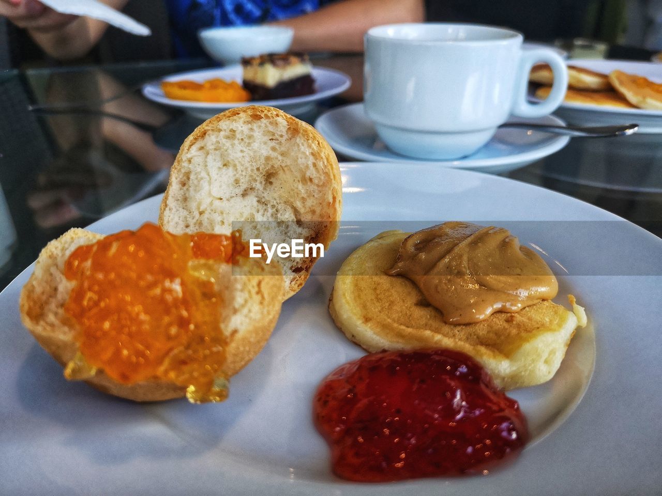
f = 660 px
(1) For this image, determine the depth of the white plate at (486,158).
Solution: roughly 35.2 cm
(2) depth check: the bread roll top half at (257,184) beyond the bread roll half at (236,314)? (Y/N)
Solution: Y
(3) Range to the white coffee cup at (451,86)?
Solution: roughly 32.8 cm
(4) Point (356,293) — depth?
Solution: roughly 26.7 cm
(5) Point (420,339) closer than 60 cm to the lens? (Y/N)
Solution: Y
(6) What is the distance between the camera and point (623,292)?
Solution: roughly 25.4 cm
